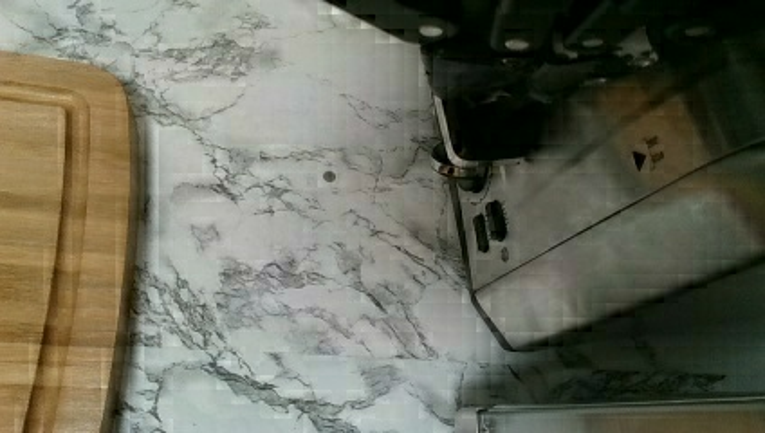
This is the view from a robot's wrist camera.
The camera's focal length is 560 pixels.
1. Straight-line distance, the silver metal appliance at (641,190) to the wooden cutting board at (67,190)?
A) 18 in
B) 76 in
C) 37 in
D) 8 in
D
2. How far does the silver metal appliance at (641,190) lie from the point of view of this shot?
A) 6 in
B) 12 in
A
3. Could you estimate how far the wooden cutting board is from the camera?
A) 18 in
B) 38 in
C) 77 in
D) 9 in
D
